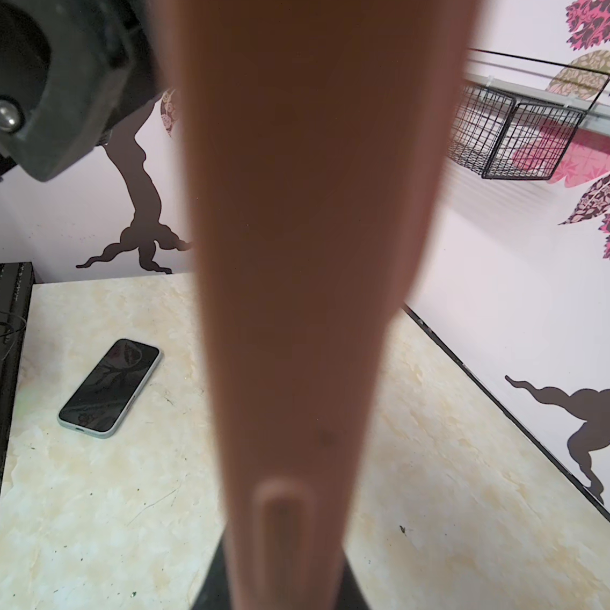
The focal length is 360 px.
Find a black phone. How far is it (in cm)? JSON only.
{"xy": [96, 407], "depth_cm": 46.4}
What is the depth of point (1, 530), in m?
0.351
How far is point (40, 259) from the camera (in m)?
0.693
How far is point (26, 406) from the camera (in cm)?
45.5
